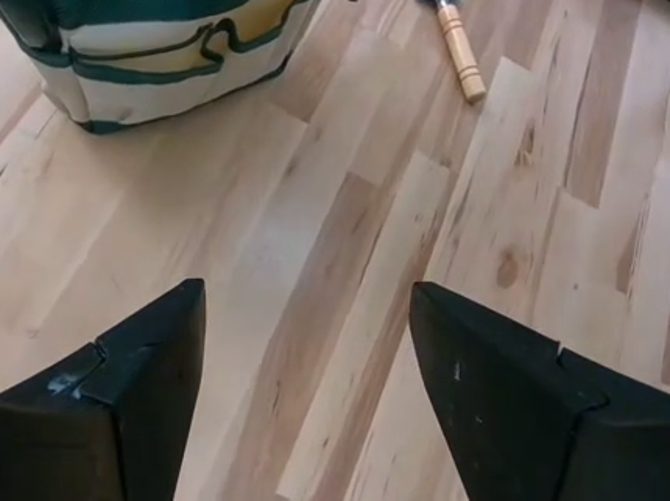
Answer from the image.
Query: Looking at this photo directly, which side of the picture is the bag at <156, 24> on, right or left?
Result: Left
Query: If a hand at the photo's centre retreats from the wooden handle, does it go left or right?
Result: Left
